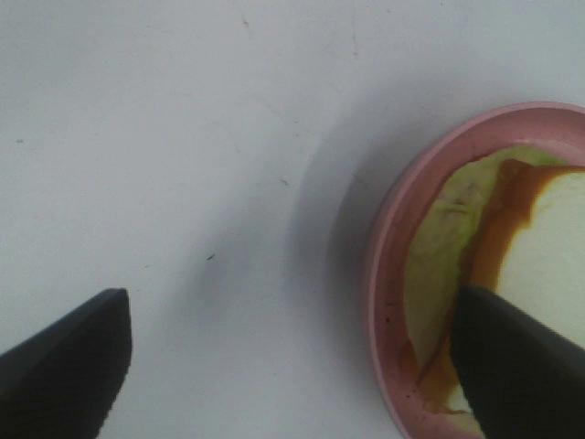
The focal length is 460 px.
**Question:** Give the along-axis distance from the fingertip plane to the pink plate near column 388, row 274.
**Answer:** 112 millimetres or so.

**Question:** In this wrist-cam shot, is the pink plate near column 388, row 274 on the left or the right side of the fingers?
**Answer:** It's right for the pink plate near column 388, row 274.

